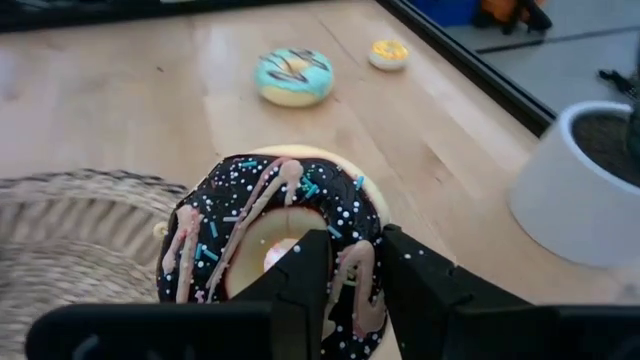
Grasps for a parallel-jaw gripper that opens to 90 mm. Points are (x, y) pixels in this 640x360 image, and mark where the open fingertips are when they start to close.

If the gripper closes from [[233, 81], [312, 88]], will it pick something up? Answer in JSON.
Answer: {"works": false, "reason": "finger_hits_object"}

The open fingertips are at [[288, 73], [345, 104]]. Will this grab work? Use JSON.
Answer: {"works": false, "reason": "finger_hits_object"}

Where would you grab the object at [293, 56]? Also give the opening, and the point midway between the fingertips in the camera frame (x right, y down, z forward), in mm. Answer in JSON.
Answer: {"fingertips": [[250, 85], [335, 85]], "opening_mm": 90, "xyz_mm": [-31, -104, 347]}

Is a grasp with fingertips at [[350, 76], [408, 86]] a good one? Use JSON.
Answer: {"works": false, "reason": "misses"}

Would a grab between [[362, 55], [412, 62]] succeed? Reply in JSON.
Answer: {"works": true}

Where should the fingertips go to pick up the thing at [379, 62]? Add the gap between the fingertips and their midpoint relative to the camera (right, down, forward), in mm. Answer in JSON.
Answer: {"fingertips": [[360, 56], [414, 64]], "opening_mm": 66, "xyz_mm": [78, -150, 397]}

